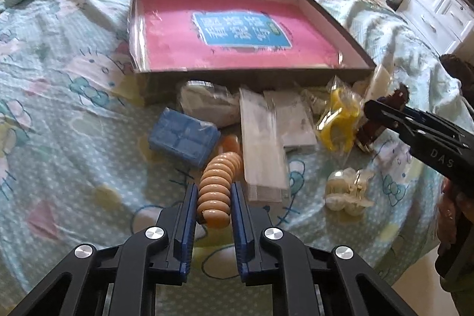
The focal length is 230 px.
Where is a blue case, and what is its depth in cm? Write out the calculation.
Location: (178, 134)
Edge pixels: (154, 125), (213, 149)
Apparent span = √((213 - 154)² + (149 - 125)²) = 64 px
Actual span ≈ 4.4 cm
Depth = focal length × actual span / apparent span = 230 × 4.4 / 64 = 15.8 cm
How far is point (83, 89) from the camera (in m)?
0.194
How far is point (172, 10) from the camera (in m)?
0.293
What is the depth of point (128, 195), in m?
0.150
